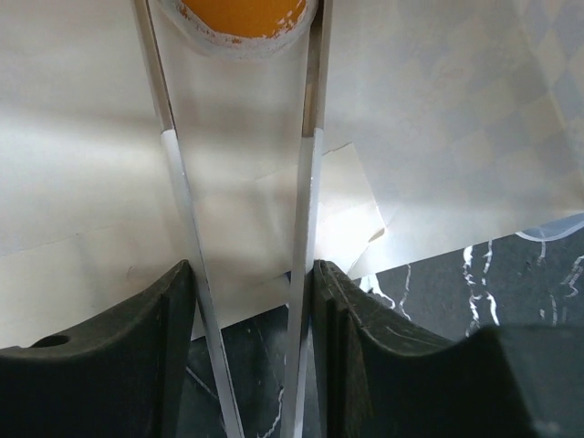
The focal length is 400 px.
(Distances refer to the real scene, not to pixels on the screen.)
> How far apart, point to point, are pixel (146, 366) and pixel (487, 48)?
approx. 0.202 m
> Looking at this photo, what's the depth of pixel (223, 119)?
approx. 0.177 m
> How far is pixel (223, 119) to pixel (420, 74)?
approx. 0.095 m
